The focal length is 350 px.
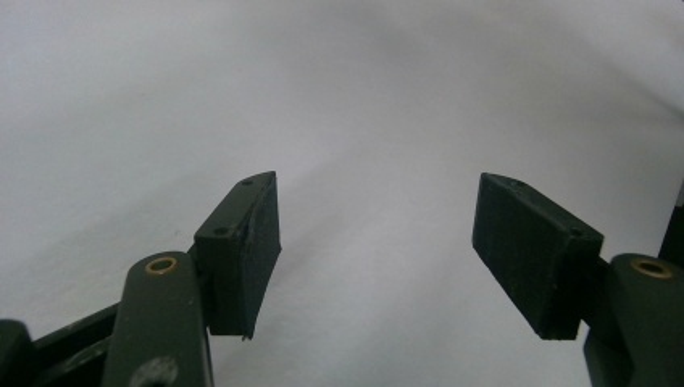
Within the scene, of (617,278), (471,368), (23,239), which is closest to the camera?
(617,278)

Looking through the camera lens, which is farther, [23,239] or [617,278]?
[23,239]

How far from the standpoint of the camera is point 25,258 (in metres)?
0.118

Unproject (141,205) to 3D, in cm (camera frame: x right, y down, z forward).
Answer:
(-7.8, 0.5, 13.7)

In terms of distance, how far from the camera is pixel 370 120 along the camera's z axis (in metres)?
0.191

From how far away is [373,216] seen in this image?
16.7cm

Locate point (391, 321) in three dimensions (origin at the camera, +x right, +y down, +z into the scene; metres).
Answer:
(0.022, 0.055, 0.149)

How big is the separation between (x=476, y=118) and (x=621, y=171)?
120mm

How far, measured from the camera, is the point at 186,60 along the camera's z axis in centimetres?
17.0

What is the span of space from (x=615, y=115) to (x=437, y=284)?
227 mm

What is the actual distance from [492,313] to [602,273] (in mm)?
107

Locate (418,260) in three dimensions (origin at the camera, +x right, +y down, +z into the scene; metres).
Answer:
(0.037, 0.032, 0.166)

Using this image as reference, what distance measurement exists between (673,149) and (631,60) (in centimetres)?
9.4

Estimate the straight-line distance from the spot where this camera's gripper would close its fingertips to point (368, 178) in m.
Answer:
0.065

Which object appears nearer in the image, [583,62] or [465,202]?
[465,202]

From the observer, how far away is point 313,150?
17.2 cm

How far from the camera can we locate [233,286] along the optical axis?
72 millimetres

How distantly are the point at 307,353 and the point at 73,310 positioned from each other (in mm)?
82

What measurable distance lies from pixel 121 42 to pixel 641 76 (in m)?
0.401

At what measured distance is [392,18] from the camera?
0.770 ft

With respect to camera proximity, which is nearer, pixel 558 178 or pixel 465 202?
pixel 465 202

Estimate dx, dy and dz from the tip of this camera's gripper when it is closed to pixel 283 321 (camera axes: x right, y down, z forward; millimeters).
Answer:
(-33, 44, 23)

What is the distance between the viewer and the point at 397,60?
218 millimetres

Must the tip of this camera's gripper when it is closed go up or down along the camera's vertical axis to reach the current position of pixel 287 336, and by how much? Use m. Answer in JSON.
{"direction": "down", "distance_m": 0.049}

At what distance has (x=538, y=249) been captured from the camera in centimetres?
7.8

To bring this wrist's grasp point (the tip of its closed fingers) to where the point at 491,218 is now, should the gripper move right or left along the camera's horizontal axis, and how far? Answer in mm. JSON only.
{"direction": "right", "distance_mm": 32}

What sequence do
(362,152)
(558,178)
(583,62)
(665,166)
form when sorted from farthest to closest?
(583,62) → (665,166) → (558,178) → (362,152)
